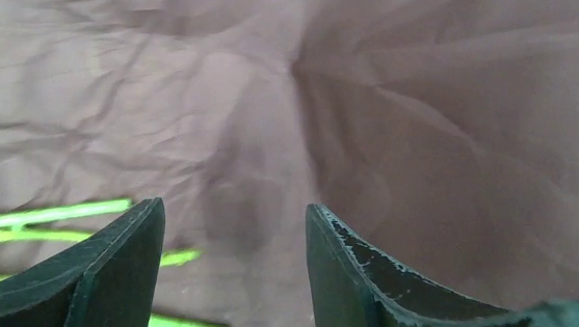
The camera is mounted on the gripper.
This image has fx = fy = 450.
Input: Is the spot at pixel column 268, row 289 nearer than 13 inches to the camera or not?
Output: yep
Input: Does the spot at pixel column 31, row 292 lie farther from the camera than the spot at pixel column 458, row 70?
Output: nope
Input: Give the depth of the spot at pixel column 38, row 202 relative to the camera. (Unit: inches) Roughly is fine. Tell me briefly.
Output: The camera is 7 inches from the spot at pixel column 38, row 202.
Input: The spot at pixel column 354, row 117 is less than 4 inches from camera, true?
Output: nope
